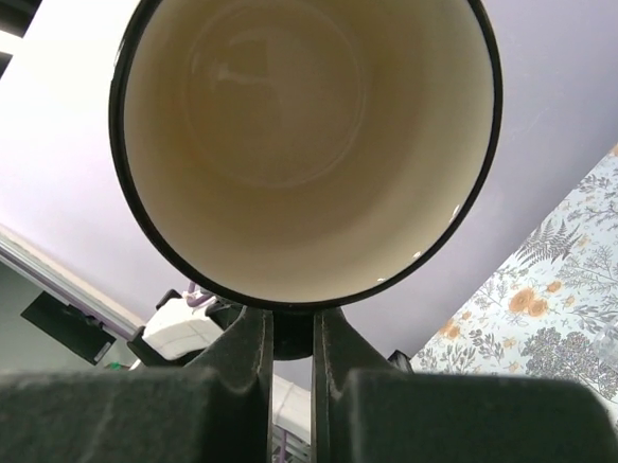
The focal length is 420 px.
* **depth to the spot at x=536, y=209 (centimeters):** 78.3
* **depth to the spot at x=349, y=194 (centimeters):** 14.1
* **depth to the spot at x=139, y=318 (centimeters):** 85.7
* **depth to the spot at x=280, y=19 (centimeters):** 12.6
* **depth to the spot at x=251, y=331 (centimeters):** 9.8
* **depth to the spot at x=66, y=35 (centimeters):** 72.7
